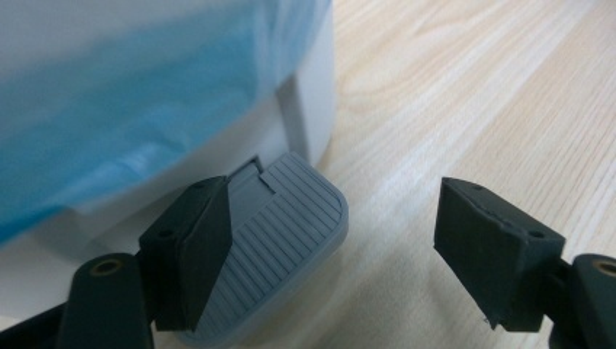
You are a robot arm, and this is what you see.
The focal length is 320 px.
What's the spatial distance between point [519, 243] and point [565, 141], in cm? 11.2 cm.
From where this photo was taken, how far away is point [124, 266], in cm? 6.2 cm.
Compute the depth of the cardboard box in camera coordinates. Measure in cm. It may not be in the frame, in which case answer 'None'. None
